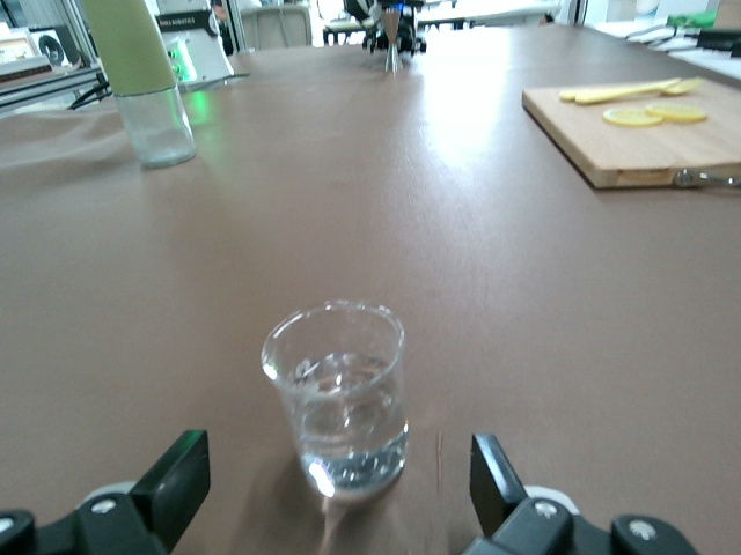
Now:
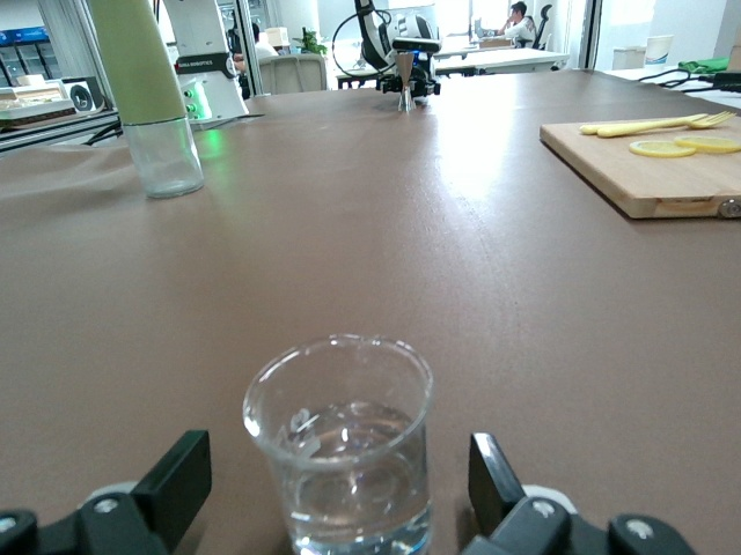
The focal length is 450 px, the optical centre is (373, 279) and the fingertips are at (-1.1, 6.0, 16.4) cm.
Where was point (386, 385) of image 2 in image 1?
[370, 340]
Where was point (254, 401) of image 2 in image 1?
[269, 352]
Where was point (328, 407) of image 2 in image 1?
[325, 358]
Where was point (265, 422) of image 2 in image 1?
[279, 368]
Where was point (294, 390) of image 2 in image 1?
[299, 344]
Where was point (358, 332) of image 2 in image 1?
[348, 296]
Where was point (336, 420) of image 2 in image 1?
[331, 368]
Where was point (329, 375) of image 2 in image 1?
[325, 333]
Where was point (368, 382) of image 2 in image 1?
[356, 337]
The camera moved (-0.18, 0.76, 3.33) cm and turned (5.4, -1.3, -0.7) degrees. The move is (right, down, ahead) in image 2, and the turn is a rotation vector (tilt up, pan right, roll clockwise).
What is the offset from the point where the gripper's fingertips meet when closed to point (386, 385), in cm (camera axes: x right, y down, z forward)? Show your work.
Match in image 1: (370, 340)
Lens distortion: small
Corrected for the turn = (370, 340) rotated by (-5.4, 1.3, 0.7) degrees = (379, 384)
Parallax in x = 379 − 386 = -7 px, too small to triangulate
Estimated depth ≈ 19.0 cm
Right of the camera = (x − centre x) × depth ÷ focal length = (386 − 373) × 19.0 ÷ 450 = 0.5 cm
Down from the camera = (y − centre y) × depth ÷ focal length = (385 − 279) × 19.0 ÷ 450 = 4.5 cm
Offset = (right, down, depth) − fingertips = (0.5, 4.5, 19.0) − (-1.1, 6.0, 16.4) = (1.6, -1.5, 2.6) cm
Would closing now pinch that exact spot? no
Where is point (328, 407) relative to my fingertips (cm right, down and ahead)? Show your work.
Match in image 1: (325, 358)
Lens distortion: small
Corrected for the turn = (325, 358) rotated by (-5.4, 1.3, 0.7) degrees = (333, 402)
Parallax in x = 333 − 328 = 5 px, too small to triangulate
Estimated depth ≈ 17.9 cm
Right of the camera = (x − centre x) × depth ÷ focal length = (328 − 373) × 17.9 ÷ 450 = -1.8 cm
Down from the camera = (y − centre y) × depth ÷ focal length = (407 − 279) × 17.9 ÷ 450 = 5.1 cm
Offset = (right, down, depth) − fingertips = (-1.8, 5.1, 17.9) − (-1.1, 6.0, 16.4) = (-0.7, -0.9, 1.5) cm
Would closing now pinch that exact spot? no
